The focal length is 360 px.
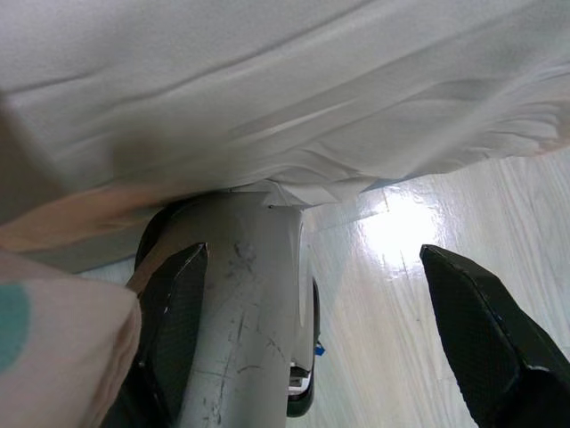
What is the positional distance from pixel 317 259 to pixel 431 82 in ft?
1.314

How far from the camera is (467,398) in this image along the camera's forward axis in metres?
0.086

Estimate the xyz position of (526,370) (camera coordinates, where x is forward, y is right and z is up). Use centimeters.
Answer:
(6.5, 4.4, -2.9)

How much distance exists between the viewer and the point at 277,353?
0.407ft

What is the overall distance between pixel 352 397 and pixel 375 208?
0.268 meters

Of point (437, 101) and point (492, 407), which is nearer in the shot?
point (492, 407)

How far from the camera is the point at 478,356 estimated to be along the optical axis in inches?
3.10

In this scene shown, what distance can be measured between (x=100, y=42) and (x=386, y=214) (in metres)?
0.471

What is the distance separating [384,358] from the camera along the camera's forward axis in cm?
50.3

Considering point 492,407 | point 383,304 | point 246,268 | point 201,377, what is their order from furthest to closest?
point 383,304 > point 246,268 > point 201,377 > point 492,407

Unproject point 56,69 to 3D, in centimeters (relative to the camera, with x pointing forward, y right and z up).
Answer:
(7.8, -5.0, 3.1)

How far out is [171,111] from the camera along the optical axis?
99 millimetres

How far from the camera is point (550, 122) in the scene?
195 mm

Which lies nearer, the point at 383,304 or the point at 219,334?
the point at 219,334

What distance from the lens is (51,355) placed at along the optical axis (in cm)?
4.9

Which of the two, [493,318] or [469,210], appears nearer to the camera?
[493,318]

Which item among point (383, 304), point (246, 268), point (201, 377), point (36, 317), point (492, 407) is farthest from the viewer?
point (383, 304)

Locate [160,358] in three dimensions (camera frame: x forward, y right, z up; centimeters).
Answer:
(7.2, -2.5, -2.9)

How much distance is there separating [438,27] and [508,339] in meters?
0.073

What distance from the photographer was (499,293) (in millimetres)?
81

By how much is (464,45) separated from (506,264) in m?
0.493

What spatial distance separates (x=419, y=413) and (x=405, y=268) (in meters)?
0.202

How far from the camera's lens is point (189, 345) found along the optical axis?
92mm
